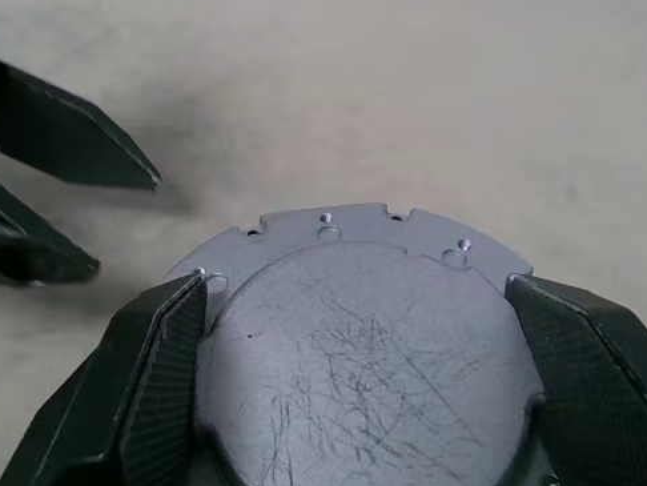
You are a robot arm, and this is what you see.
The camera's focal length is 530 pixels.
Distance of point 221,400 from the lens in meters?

About 0.086 meters from the camera.

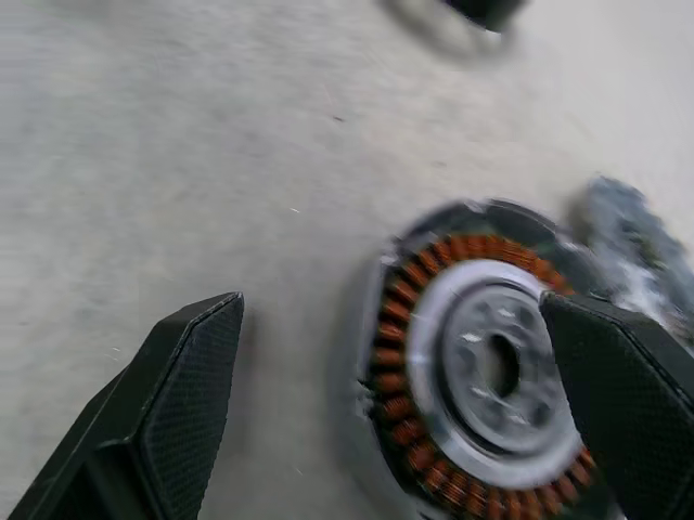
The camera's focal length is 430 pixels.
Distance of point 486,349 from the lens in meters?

About 0.113 meters from the camera.

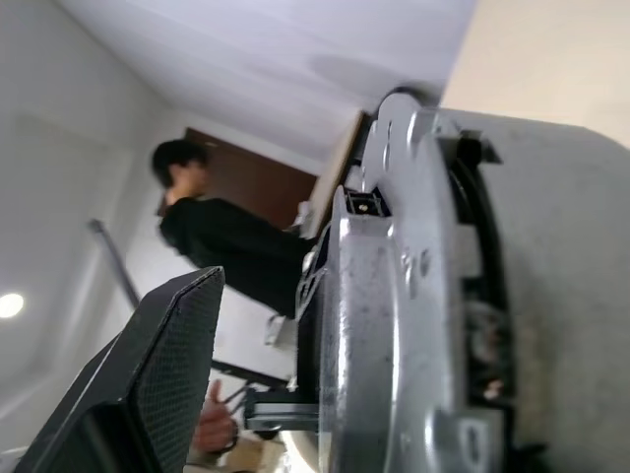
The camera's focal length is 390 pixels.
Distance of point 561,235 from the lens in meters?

About 0.052 meters from the camera.

